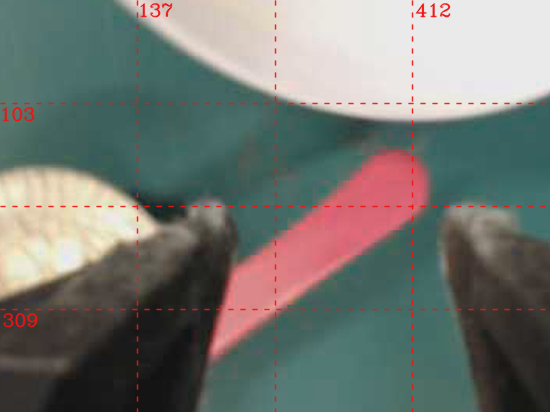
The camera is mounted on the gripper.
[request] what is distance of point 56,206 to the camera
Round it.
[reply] 0.23 m
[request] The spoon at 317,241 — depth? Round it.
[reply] 0.23 m
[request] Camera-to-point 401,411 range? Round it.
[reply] 0.27 m
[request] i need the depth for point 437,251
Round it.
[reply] 0.27 m
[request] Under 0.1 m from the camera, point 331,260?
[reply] No
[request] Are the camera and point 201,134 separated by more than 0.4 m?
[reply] No
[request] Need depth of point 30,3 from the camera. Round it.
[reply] 0.25 m
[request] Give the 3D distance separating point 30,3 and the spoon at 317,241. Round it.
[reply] 0.09 m
